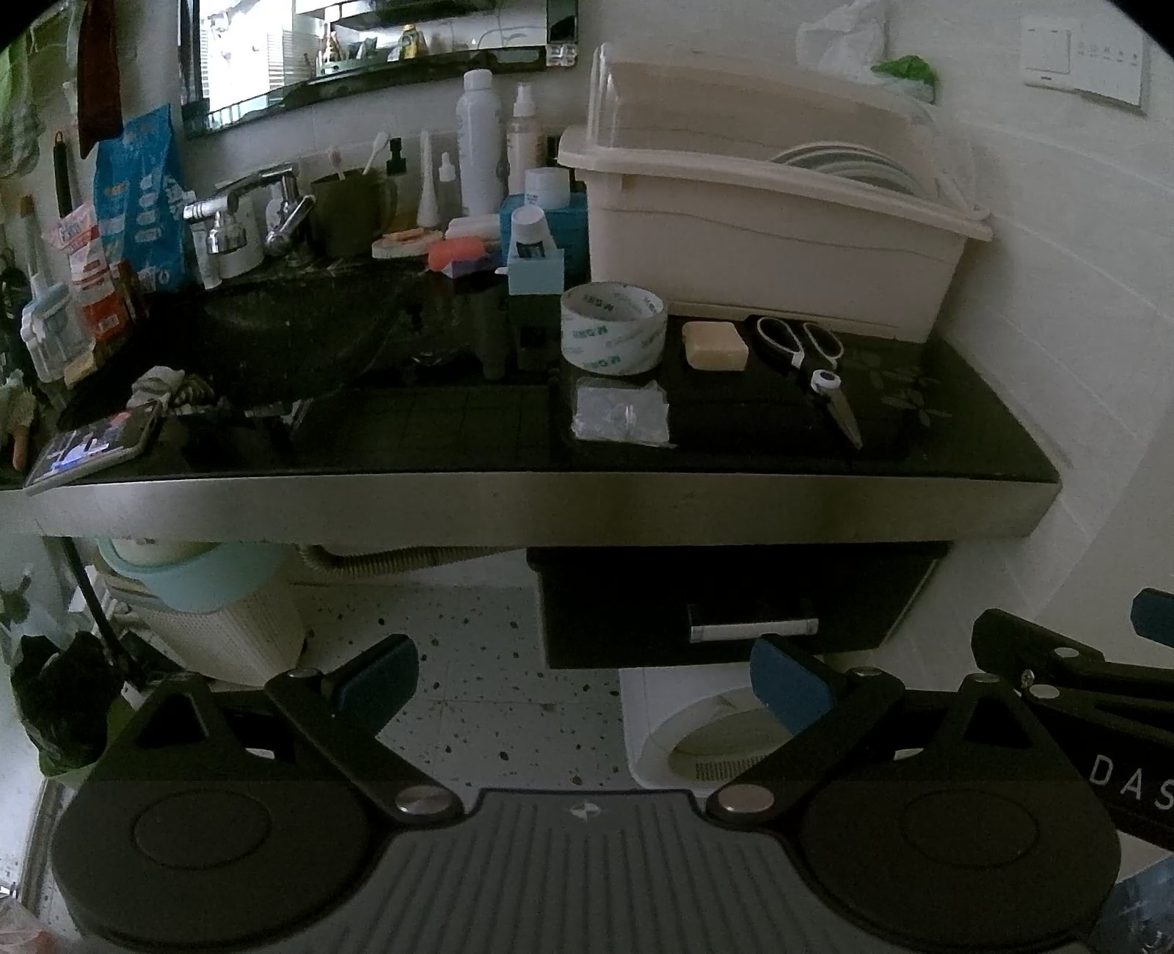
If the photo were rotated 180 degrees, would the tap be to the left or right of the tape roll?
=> Right.
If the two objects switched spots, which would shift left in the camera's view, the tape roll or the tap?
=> The tape roll.
